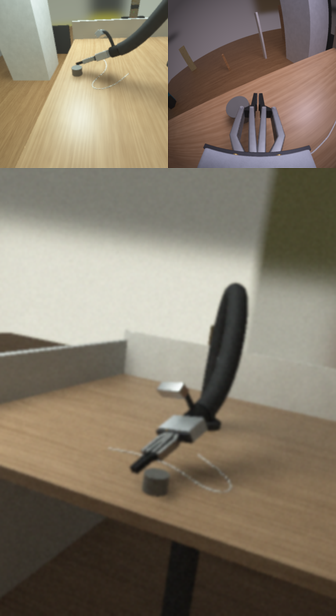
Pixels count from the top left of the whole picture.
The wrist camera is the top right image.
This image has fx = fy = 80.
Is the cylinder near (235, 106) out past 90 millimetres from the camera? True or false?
True.
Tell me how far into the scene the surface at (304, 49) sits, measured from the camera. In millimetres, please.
894 millimetres.
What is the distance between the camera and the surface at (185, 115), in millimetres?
223 millimetres.
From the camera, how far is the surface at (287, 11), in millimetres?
769 millimetres.
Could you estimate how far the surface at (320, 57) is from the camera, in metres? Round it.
0.25 metres.
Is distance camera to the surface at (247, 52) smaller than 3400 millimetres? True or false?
True.
